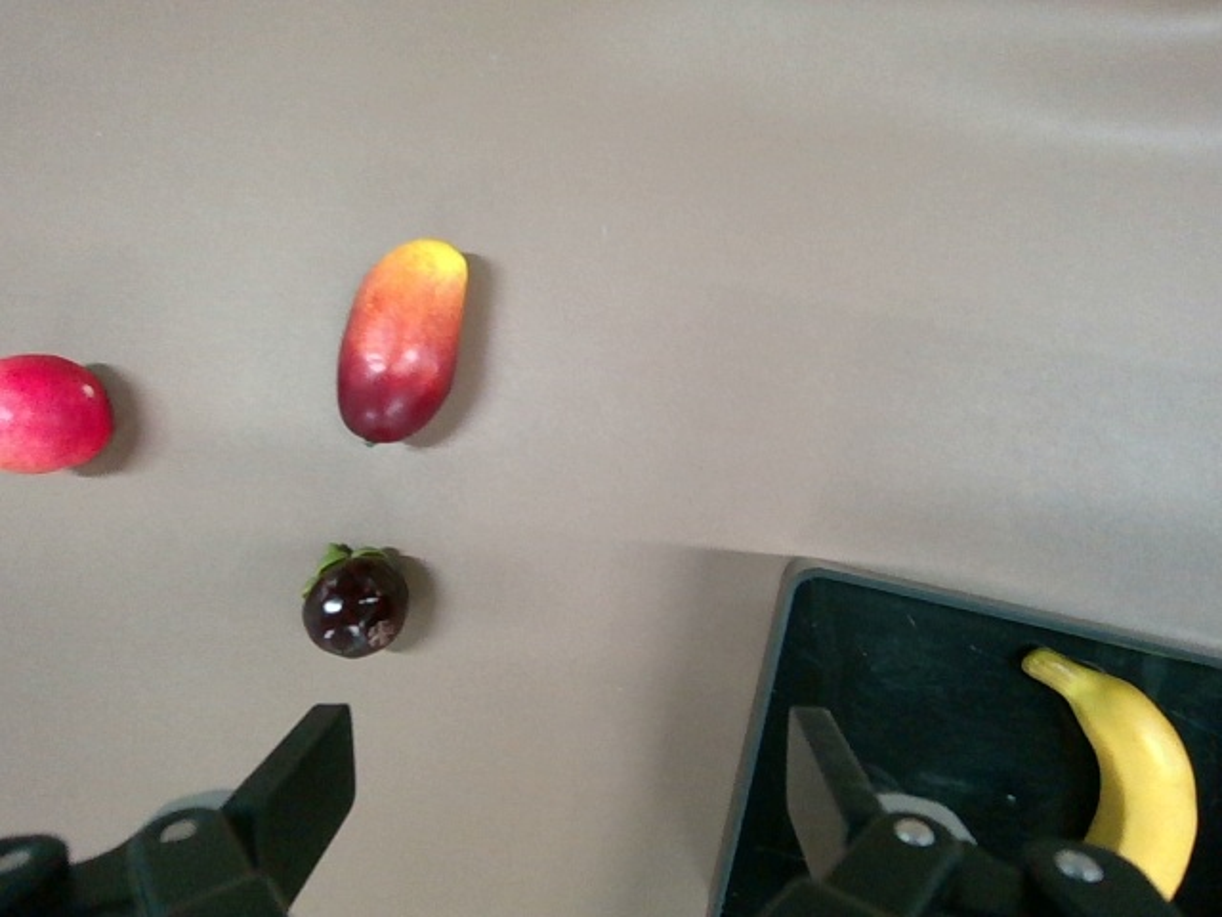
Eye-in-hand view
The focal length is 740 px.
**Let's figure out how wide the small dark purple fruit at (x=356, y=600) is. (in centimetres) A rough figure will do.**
6 centimetres

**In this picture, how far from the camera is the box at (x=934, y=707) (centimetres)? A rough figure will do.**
42 centimetres

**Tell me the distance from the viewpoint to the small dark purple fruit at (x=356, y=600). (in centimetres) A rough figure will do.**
42 centimetres

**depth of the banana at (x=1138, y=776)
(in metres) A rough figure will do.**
0.37 metres

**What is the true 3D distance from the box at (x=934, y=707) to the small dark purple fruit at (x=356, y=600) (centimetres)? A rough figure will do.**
34 centimetres

